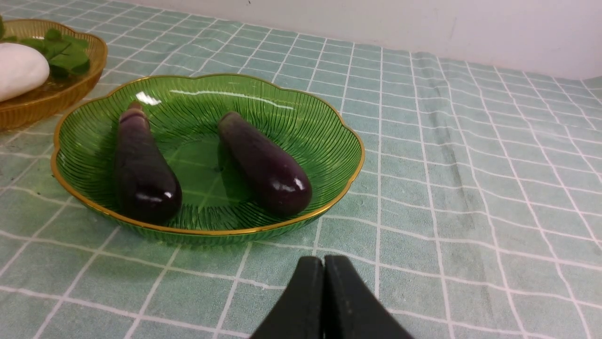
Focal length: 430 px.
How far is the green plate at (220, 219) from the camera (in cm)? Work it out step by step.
Physical size ≈ 23.6 cm
Edges: (51, 159), (363, 159)
Size in pixels = 363 − 51 = 312 px
Depth = focal length × physical size / size in pixels = 430 × 23.6 / 312 = 32.5 cm
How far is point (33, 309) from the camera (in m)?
0.26
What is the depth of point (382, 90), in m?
0.59
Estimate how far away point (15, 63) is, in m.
0.42
